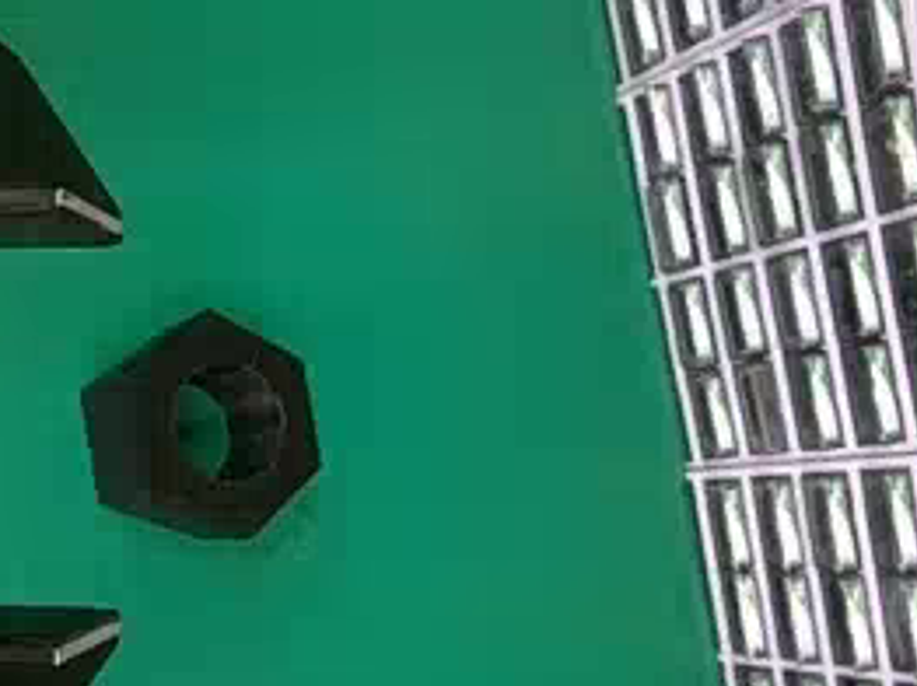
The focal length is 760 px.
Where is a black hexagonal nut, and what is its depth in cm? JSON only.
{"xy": [211, 355], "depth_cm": 31.6}
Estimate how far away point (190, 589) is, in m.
0.344
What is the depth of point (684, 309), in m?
0.632
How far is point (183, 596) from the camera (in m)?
0.342
